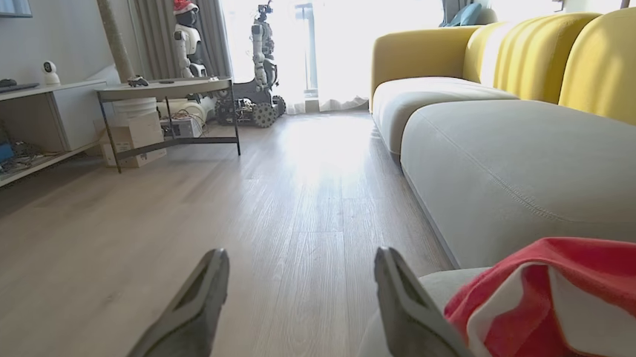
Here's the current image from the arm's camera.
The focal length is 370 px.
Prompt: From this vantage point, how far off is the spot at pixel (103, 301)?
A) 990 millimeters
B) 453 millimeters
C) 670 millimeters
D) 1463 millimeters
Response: A) 990 millimeters

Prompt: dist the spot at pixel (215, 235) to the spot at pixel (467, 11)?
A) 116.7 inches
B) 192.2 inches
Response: A) 116.7 inches

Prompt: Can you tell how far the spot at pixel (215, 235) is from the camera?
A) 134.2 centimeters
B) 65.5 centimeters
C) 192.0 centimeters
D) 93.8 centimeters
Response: A) 134.2 centimeters

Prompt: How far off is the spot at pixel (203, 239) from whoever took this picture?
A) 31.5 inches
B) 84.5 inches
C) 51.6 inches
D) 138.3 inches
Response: C) 51.6 inches

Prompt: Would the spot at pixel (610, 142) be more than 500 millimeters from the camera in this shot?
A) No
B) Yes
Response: B) Yes

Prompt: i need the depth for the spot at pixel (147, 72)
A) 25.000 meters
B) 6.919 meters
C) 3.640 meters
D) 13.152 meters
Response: C) 3.640 meters

